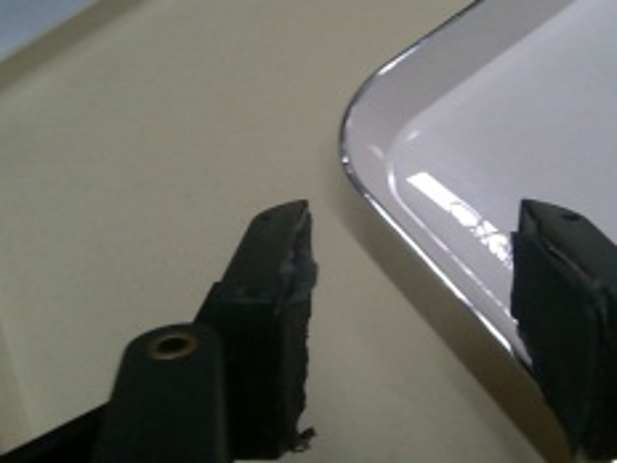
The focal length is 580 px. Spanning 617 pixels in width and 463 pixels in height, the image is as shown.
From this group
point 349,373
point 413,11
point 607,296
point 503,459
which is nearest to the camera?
point 607,296

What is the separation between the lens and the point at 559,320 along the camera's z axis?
0.08 metres

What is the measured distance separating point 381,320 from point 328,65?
9.6 cm

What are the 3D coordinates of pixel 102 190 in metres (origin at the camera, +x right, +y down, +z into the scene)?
(-0.069, -0.014, 0.202)

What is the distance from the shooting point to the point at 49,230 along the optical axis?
20.0 cm

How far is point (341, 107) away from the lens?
0.19 m

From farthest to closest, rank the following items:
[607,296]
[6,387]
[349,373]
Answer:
[6,387] > [349,373] > [607,296]

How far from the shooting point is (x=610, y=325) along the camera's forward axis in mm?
67

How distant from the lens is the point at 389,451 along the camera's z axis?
0.13 meters

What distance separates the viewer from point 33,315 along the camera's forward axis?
0.18m

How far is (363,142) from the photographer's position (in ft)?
0.57

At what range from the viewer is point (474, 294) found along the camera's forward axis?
5.61 inches

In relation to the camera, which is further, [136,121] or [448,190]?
[136,121]

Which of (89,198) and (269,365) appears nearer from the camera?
(269,365)

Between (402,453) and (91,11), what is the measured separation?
0.21 meters

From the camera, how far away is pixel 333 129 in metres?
0.18

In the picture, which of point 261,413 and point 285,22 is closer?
point 261,413

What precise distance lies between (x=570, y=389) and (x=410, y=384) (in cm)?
6.5

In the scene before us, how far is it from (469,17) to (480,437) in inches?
4.76

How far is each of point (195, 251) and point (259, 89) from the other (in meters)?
0.06

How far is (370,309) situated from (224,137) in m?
0.08

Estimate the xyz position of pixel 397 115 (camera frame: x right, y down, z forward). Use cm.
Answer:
(2.8, -3.6, 17.6)

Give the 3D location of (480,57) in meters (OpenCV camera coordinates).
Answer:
(0.054, -0.055, 0.177)
